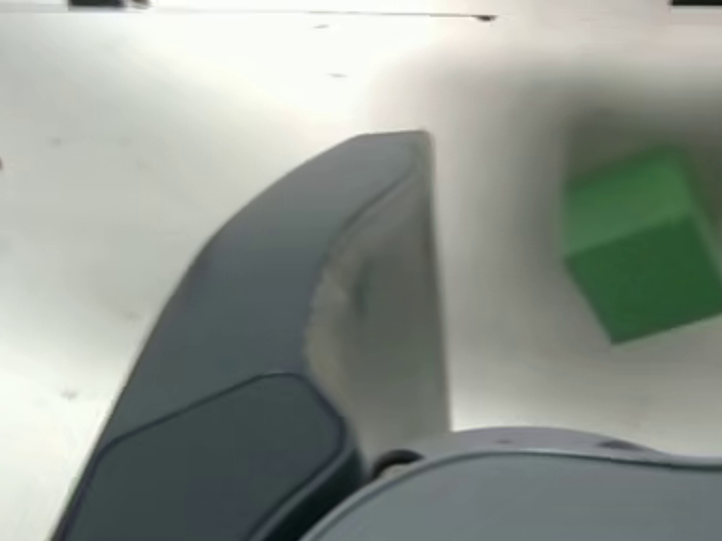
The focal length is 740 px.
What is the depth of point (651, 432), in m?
0.31
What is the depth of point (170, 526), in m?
0.06
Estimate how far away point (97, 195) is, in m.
0.28
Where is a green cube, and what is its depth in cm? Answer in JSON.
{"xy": [641, 257], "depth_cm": 21.3}
